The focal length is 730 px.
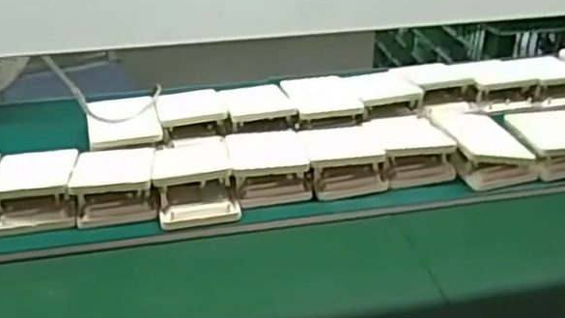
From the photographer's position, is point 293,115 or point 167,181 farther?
point 293,115

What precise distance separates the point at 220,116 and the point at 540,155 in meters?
0.45

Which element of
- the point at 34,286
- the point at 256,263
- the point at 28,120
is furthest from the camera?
the point at 28,120

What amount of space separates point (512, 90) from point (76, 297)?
777 mm

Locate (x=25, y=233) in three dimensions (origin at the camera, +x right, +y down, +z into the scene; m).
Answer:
(-0.316, 0.091, 0.894)

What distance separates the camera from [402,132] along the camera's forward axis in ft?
3.35

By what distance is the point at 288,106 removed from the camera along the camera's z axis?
3.698 feet

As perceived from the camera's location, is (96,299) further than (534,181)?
No

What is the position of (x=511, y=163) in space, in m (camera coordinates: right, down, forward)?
(0.310, 0.007, 0.995)

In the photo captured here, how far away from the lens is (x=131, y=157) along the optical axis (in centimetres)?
95.7

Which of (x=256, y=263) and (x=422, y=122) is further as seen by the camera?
(x=422, y=122)

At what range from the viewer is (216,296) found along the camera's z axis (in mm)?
859

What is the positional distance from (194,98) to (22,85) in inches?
11.13

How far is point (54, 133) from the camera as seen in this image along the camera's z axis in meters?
1.10

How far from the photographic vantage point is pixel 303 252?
887 mm

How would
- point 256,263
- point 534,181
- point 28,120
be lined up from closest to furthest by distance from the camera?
point 256,263 → point 534,181 → point 28,120

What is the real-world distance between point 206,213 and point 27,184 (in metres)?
0.22

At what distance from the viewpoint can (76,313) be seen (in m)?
0.79

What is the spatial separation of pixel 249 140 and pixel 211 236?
6.95 inches

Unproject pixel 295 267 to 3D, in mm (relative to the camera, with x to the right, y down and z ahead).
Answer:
(15, 130, 881)

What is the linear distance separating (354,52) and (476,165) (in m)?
1.13

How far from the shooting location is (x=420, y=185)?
990 mm

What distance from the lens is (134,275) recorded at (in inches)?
32.97
